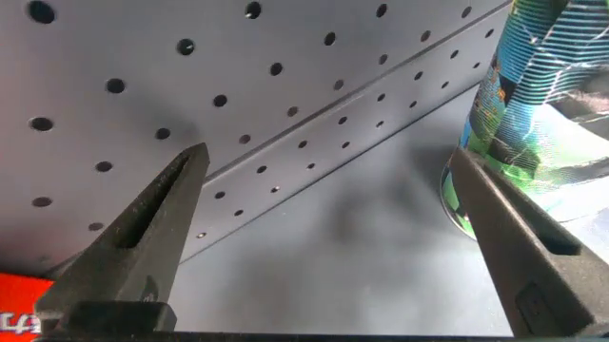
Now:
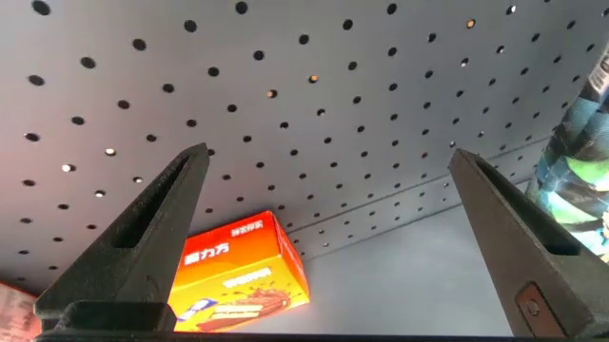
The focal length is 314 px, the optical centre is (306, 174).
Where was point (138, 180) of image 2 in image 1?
out of view
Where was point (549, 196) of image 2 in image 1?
[533, 112]
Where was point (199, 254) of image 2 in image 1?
out of view
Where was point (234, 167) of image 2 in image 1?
out of view
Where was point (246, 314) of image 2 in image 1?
out of view
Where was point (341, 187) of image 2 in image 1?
[104, 169]
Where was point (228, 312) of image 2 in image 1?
out of view
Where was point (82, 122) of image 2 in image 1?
out of view
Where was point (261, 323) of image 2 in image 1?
out of view
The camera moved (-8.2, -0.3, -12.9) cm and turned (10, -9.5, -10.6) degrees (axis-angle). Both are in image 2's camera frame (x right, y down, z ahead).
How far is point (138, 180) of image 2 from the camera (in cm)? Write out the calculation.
Same point in image 1: out of view, so can't triangulate
Depth by eye ~ 18.6 cm
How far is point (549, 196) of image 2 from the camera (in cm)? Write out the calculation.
Same point in image 1: (533, 112)
Lens distortion: small
Without the rotation = (533, 112) rotated by (-10, 9.5, 10.6) degrees = (625, 216)
Disparity in x = 625 - 549 = 76 px
Pixels from centre = 625 - 306 = 319 px
Depth = (focal length * move right - pixels from centre * move ahead) / disparity = (314 * (-8.2) - 319 * (-12.9)) / 76 = (-2574.8 - (-4115.1)) / 76 = 1540.3 / 76 = 20.3 cm
